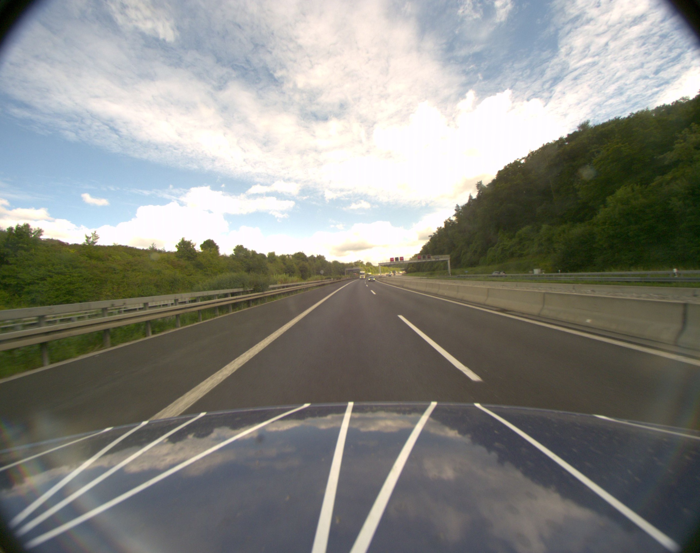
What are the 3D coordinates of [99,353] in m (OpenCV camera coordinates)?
(-6.78, 2.00, 6.62)

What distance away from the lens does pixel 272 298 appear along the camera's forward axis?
19935 mm

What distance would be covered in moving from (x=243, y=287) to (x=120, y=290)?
1404 inches

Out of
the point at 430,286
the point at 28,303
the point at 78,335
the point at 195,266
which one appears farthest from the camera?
the point at 195,266

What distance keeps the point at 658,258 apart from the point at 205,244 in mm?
84265

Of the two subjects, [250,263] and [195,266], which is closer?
[195,266]

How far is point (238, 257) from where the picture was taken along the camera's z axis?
75470 mm

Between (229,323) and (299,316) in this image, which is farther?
(299,316)

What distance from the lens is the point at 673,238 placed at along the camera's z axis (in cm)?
3032

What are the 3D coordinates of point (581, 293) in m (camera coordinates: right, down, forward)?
(9.04, 0.55, 9.65)

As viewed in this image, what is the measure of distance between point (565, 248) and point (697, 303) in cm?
4862

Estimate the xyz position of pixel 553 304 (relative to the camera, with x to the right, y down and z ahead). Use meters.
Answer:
(6.48, 0.82, 7.89)

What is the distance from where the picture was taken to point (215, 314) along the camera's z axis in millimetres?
11899

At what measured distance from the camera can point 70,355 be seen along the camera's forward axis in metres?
5.83

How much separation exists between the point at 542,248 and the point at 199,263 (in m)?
83.4

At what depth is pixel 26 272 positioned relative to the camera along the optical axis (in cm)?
2795

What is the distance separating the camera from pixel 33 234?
30.3 metres

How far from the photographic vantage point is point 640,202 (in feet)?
106

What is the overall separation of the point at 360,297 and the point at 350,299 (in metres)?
2.20

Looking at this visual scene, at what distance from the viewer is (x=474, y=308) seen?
37.4ft

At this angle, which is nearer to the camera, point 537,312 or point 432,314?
point 537,312

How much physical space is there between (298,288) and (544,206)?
7741 centimetres

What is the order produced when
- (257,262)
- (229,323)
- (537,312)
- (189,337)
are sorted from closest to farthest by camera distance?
(189,337), (537,312), (229,323), (257,262)
